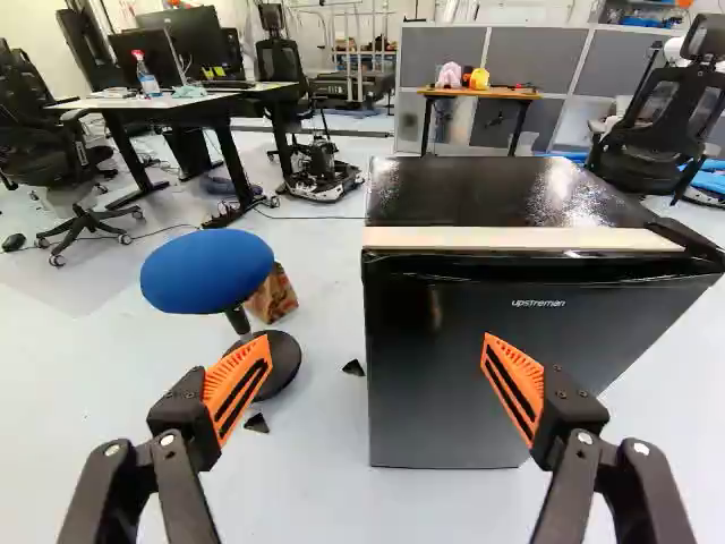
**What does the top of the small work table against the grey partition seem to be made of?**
It seems to be made of wood.

**what is distance of the surface at (75, 138) to the camera
(in feet)**
approx. 4.9 ft

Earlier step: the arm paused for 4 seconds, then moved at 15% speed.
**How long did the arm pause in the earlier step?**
4 seconds

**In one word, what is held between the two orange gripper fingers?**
Nothing

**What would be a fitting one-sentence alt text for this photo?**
Two orange gripper fingers reach out in a bright workspace with a compact dark appliance, a round stool and office desks.

